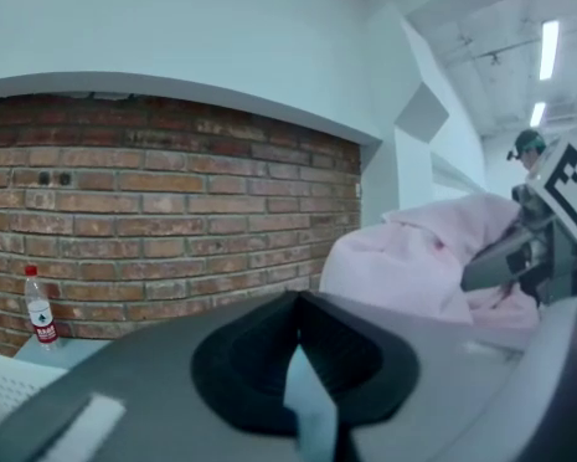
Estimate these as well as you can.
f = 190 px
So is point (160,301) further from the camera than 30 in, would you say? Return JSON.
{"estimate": false}
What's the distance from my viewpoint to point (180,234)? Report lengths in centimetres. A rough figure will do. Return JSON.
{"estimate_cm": 48}
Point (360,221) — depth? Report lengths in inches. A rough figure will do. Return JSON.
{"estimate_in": 33}
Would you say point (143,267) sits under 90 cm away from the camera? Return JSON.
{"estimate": true}
